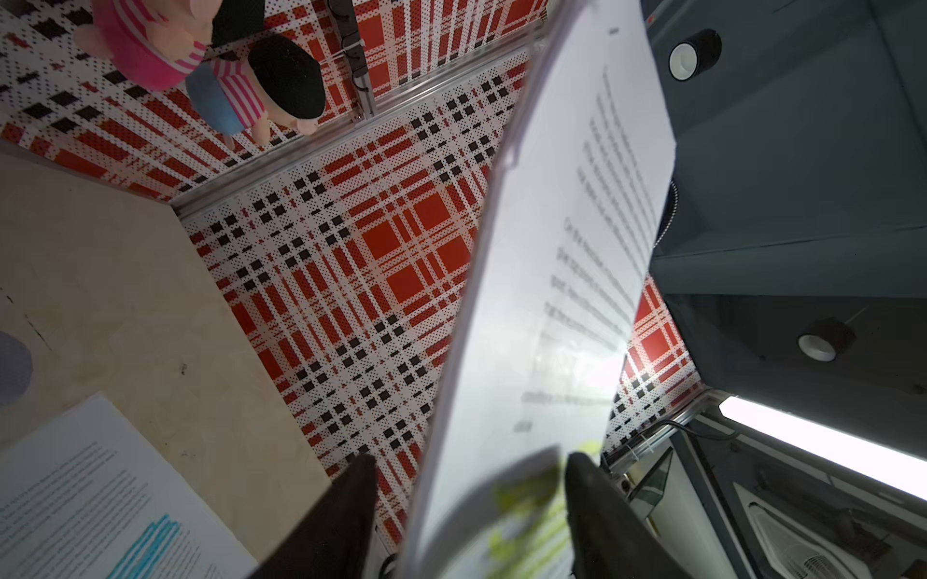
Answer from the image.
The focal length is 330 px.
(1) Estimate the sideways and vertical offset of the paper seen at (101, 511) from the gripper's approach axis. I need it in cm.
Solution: 34.7 centimetres left and 22.8 centimetres down
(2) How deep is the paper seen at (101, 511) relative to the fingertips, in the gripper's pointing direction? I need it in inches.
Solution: 4.8 inches
